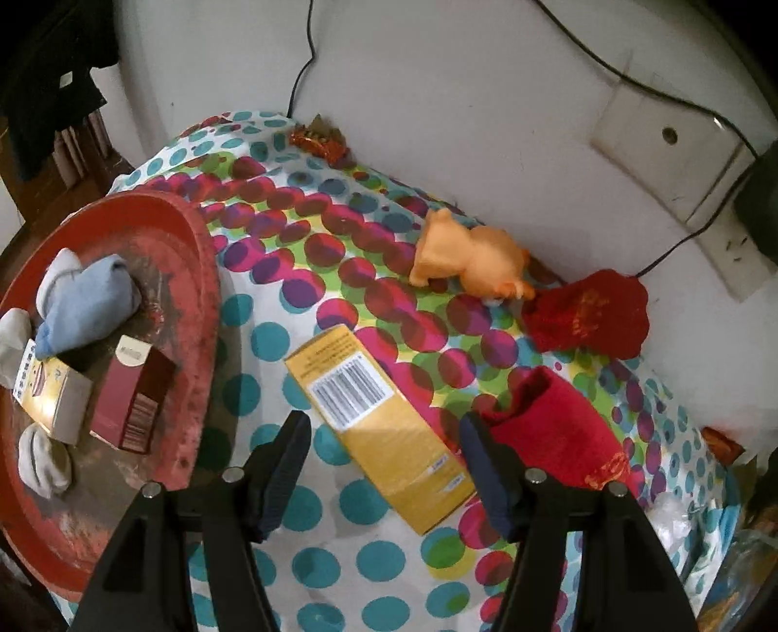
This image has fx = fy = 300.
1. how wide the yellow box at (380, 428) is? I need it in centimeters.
about 2.9 cm
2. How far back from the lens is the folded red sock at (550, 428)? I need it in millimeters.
about 111 mm
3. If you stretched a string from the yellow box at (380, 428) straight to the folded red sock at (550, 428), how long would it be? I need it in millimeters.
about 74 mm
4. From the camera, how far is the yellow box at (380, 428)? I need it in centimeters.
about 10.6 cm
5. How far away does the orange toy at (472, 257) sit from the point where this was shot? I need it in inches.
about 6.6 in
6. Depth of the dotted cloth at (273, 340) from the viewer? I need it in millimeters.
about 170 mm
